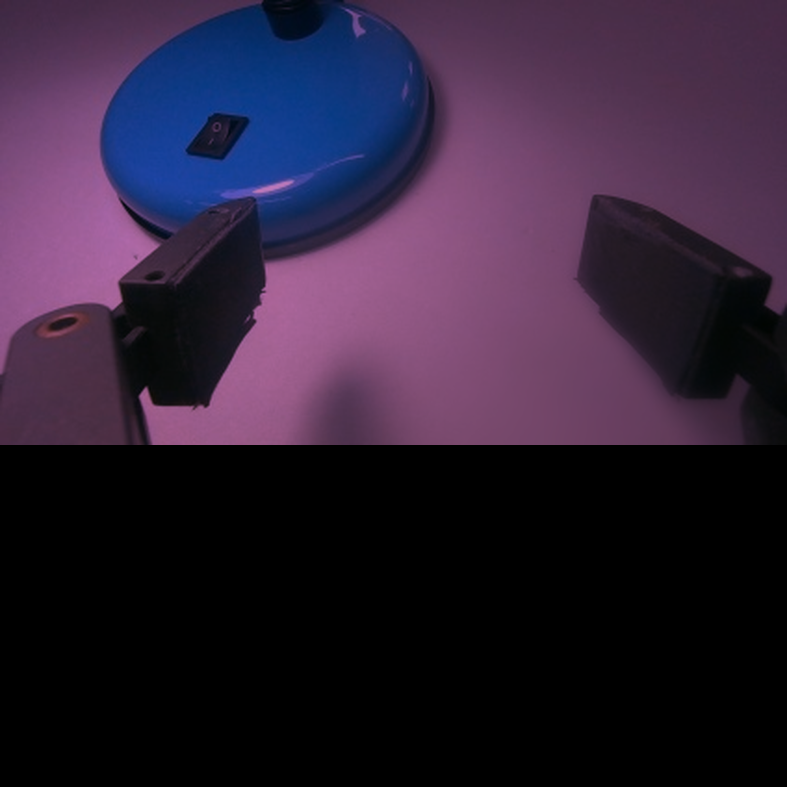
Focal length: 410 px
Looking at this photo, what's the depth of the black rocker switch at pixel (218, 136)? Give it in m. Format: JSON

{"value_m": 0.148}

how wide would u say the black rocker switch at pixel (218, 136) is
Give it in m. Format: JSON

{"value_m": 0.019}

